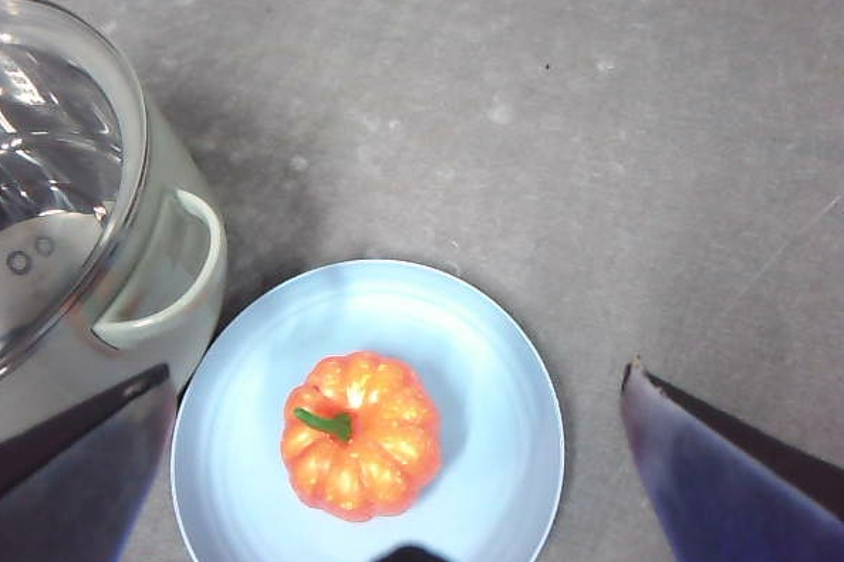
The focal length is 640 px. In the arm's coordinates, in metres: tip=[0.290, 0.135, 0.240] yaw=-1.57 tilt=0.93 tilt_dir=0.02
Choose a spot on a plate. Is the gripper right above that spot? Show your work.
Plate: at (482, 346)
Where the gripper would land: (405, 543)
Error right in the image ≈ 0.044 m
Error up in the image ≈ 0.101 m
Image right, in the arm's axes = (cos(yaw), sin(yaw)) = (cos(-1.57), sin(-1.57)) = (0.001, -1.000)
Image up, in the arm's axes = (-sin(yaw), cos(yaw)) = (1.000, 0.001)
Move = error right × image right + error up × image up = 0.044 × (0.001, -1.000) + 0.101 × (1.000, 0.001) = (0.101, -0.044) m
Goal = tip + move = (0.290, 0.135) + (0.101, -0.044) = (0.391, 0.091) m
Length of the move = √(0.101² + (-0.044)²) = 0.110 m
Lined up (within 0.02 m)? 0.110 ≥ 0.02, so no
